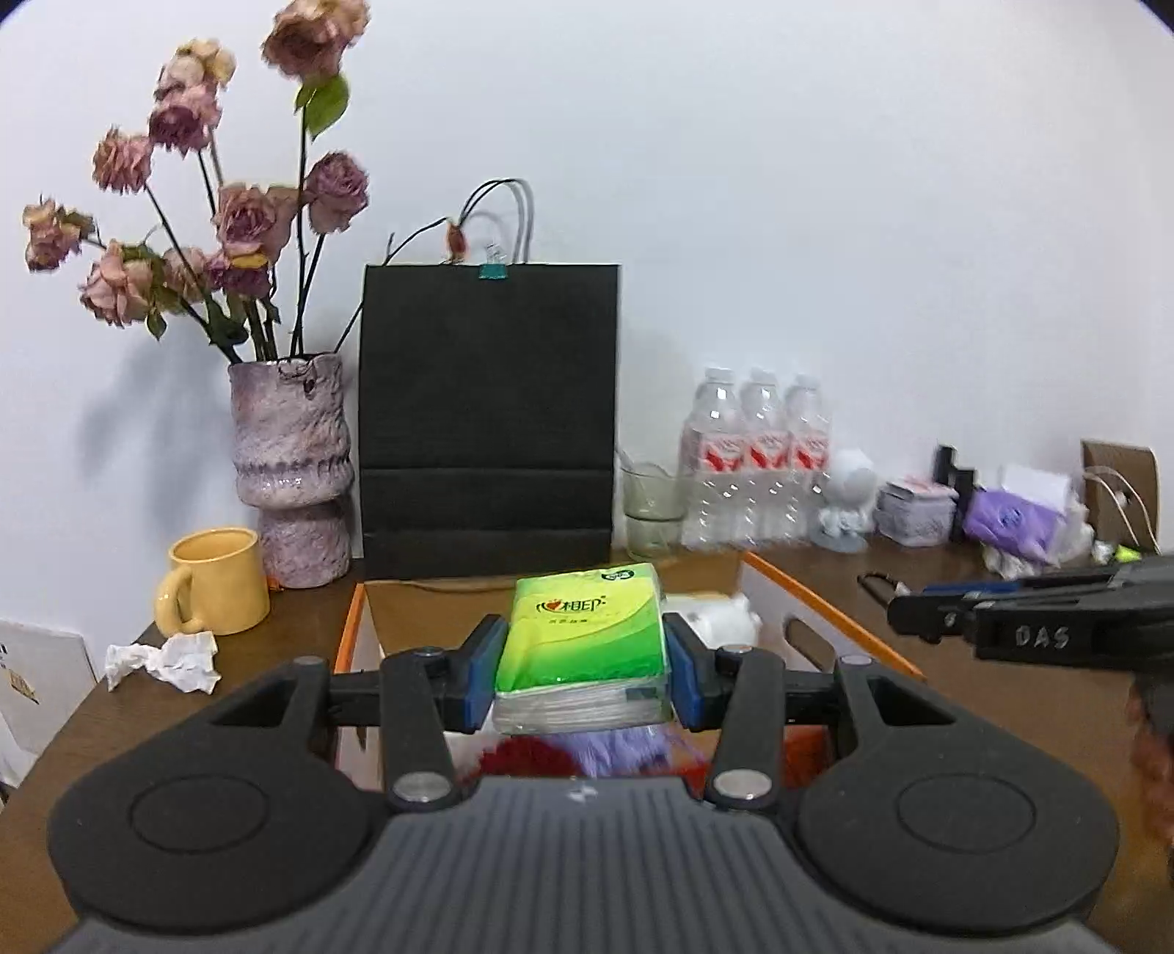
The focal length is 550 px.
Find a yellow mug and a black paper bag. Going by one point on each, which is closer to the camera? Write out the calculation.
Yellow mug: at (217, 580), depth ≈ 40.7 cm
Black paper bag: at (489, 419), depth ≈ 52.3 cm
Compare the depths: 40.7 < 52.3
Closer: yellow mug
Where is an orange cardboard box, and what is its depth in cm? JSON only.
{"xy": [795, 605], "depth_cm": 40.6}
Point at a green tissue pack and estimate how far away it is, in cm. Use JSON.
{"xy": [584, 639], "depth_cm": 13.9}
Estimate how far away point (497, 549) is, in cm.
54.9
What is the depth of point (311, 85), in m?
0.287
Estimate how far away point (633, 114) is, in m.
0.560
